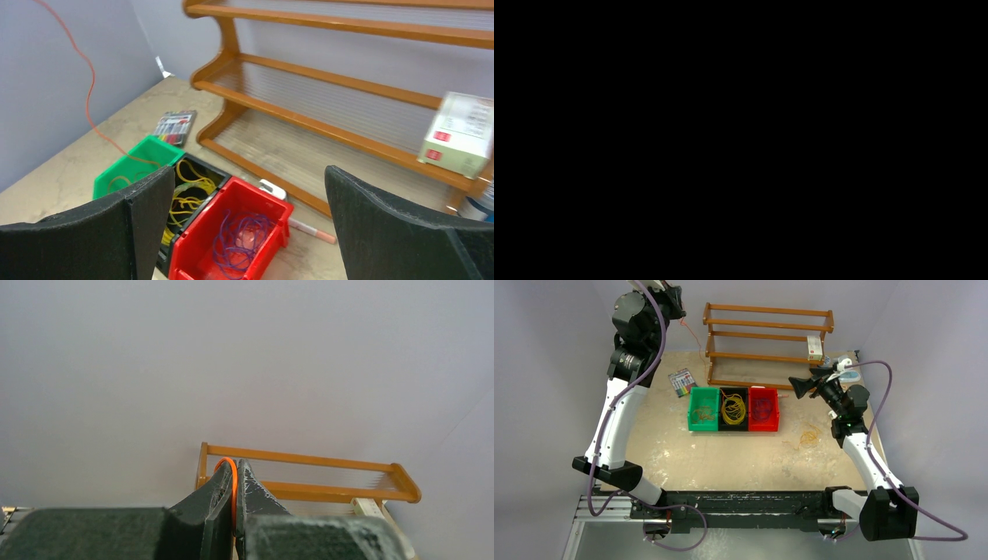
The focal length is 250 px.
- The surface at (242, 477) and the surface at (76, 404): which is further from the camera? Answer in a sentence.
- Checking the surface at (242, 477) against the surface at (76, 404), the farther from the camera turns out to be the surface at (76, 404).
- Between the surface at (209, 502) and the surface at (367, 379), how much farther out is the latter? Answer in a sentence.
- Along the optical axis, the surface at (367, 379) is offset behind the surface at (209, 502) by 46.1 cm.
- Estimate depth: the surface at (48, 477). Answer in a sentence.
- Judging by eye, the surface at (48, 477) is 57.7 cm from the camera.
